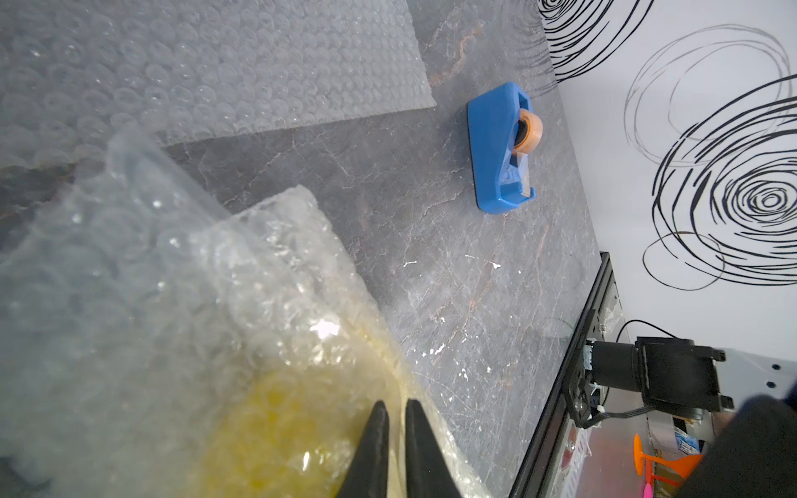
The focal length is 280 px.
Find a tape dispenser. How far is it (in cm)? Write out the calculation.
Pixel: (497, 146)
Endpoints: (470, 151), (537, 144)
Apparent span = √((537 - 470)² + (151 - 144)²) = 67 px
Actual span ≈ 6.7 cm
Depth = focal length · actual span / apparent span = 280 · 6.7 / 67 = 28.0 cm
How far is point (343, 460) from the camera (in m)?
0.127
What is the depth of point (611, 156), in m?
0.566
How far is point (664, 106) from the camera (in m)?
0.497
